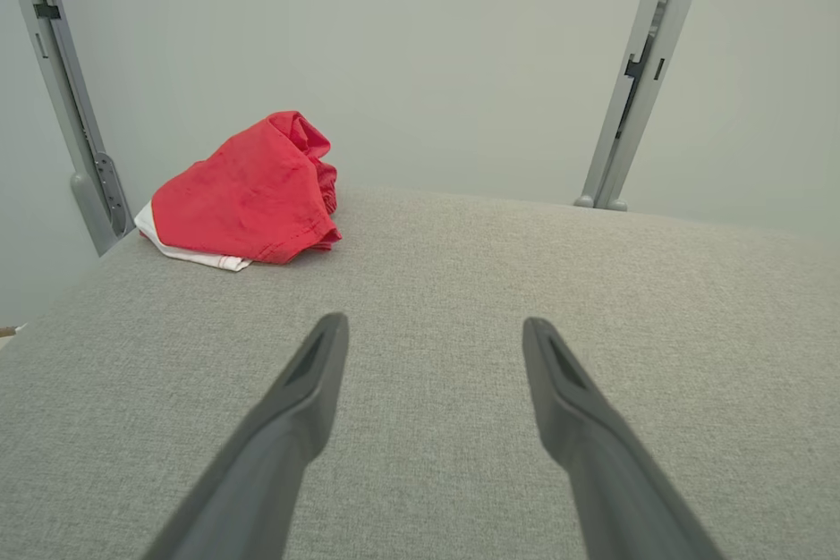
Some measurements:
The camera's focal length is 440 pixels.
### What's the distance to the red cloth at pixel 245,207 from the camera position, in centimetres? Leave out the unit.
36.7

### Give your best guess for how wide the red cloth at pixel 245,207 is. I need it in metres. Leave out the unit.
0.167

